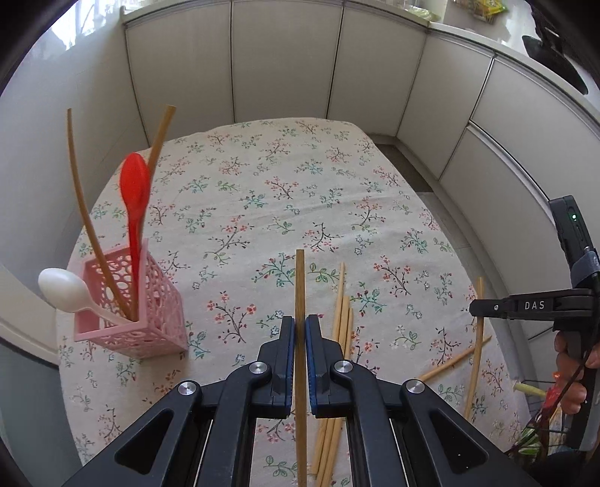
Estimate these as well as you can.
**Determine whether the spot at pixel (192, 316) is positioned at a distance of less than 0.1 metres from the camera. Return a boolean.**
false

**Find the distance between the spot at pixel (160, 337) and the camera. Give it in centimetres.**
approximately 15.4 centimetres

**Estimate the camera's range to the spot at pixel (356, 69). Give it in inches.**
approximately 27.2 inches

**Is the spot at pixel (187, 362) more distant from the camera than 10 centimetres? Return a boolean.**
true

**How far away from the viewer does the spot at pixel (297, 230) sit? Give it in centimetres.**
approximately 31.1 centimetres

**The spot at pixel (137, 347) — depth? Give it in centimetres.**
approximately 16.0 centimetres

